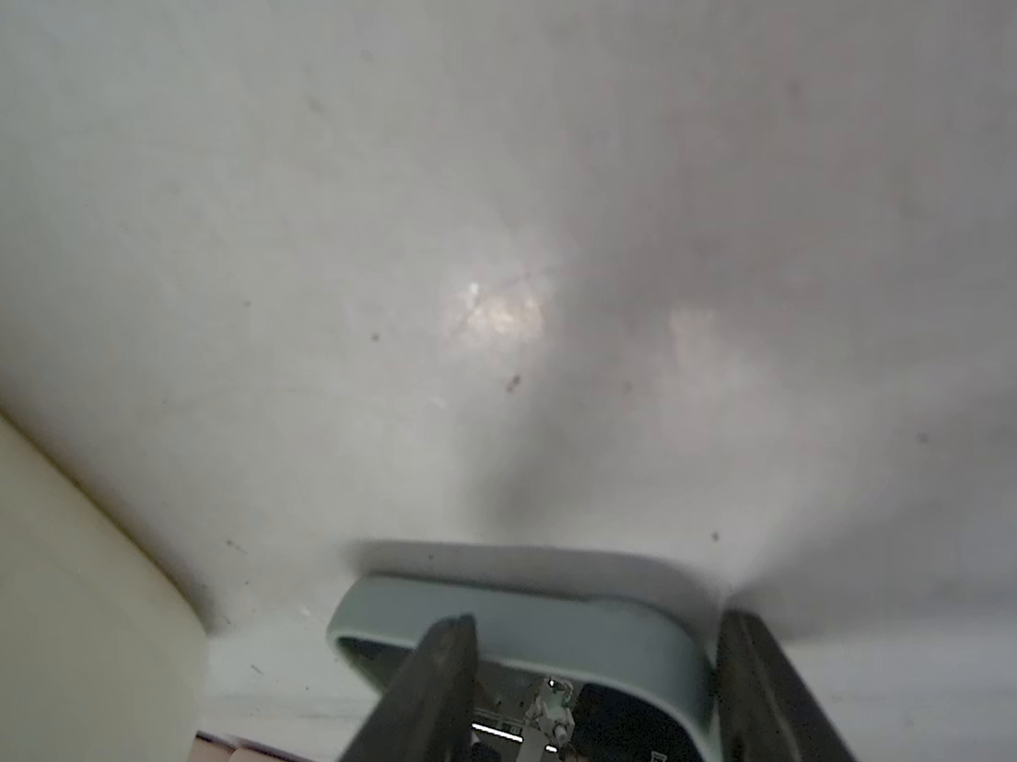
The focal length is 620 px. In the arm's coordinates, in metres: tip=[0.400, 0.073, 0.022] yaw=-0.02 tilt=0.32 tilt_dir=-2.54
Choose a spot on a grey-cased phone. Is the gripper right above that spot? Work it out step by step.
Grey-cased phone: pixel (530, 609)
Going straight down, the gripper lands at: (601, 653)
Offset right in the image ≈ -0.014 m
Offset up in the image ≈ -0.002 m
Image right, in the arm's axes = (cos(yaw), sin(yaw)) = (cos(-0.02), sin(-0.02)) = (1.000, -0.020)
Image up, in the arm's axes = (-sin(yaw), cos(yaw)) = (0.020, 1.000)
Move = offset right × image right + offset up × image up = -0.014 × (1.000, -0.020) + (-0.002) × (0.020, 1.000) = (-0.014, -0.002) m
Goal = tip + move = (0.400, 0.073) + (-0.014, -0.002) = (0.386, 0.071) m
Distance to move = √((-0.014)² + (-0.002)²) = 0.014 m
Lined up (within 0.02 m)? 0.014 < 0.02, so yes
